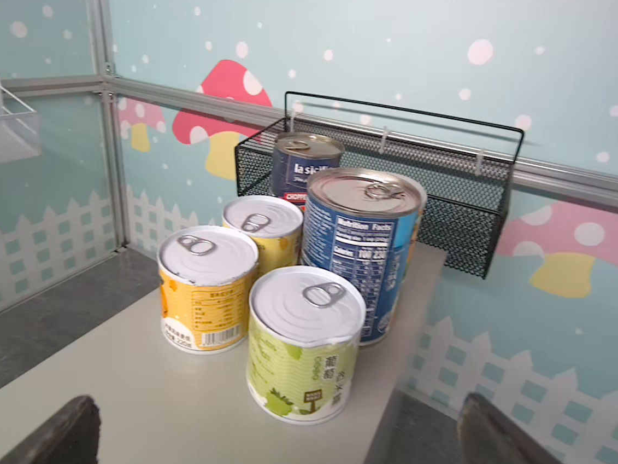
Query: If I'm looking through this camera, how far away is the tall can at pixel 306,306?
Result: 23.6 cm.
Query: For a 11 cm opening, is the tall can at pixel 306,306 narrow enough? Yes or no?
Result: Yes.
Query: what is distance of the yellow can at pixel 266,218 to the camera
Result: 33.4 cm.
